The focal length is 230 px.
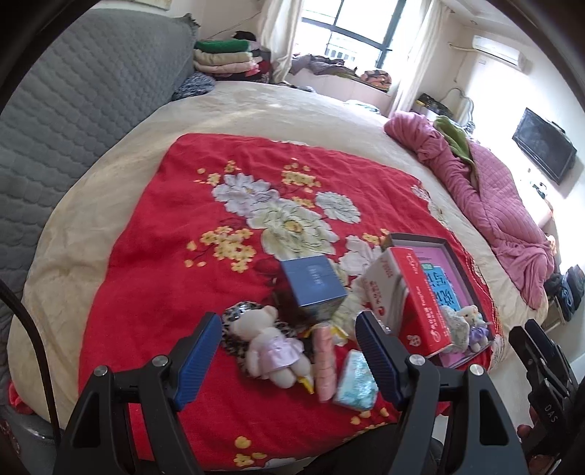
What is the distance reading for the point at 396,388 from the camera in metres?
0.061

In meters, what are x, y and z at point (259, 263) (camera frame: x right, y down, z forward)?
(-0.050, 0.013, 0.359)

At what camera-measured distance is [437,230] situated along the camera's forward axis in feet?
1.795

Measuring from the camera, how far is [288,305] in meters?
0.292

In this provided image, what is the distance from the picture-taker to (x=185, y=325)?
10.34 inches

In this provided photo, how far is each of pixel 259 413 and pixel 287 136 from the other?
0.778m

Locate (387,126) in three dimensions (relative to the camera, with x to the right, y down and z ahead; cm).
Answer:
(56.9, -76.2, 107.5)

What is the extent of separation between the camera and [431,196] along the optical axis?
726 millimetres

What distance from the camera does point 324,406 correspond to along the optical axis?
23.9cm

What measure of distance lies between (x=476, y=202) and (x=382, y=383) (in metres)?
1.059

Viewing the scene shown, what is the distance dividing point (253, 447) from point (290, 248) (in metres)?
0.315

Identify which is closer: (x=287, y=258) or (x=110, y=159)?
(x=287, y=258)

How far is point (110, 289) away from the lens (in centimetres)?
25.7

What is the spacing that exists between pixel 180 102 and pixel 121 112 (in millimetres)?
381

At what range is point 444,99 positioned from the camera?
214.3 cm

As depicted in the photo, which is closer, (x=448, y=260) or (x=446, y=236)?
(x=448, y=260)

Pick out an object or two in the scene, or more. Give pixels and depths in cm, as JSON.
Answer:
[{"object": "pink soft roll", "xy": [325, 356], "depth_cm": 23.6}, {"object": "dark blue box", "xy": [314, 285], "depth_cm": 28.9}, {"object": "pink dress", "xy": [272, 345], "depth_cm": 23.4}, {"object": "red floral blanket", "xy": [176, 234], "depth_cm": 33.6}, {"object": "teal tissue pack", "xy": [357, 380], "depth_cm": 24.4}]

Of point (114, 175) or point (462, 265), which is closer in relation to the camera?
point (114, 175)
